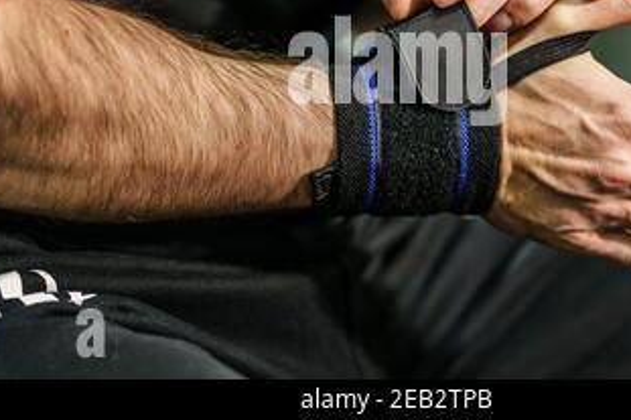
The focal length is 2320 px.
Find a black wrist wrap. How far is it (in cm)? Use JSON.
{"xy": [423, 128], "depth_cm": 120.1}
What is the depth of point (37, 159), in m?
1.141
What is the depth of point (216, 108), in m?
1.176
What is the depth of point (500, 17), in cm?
123.2
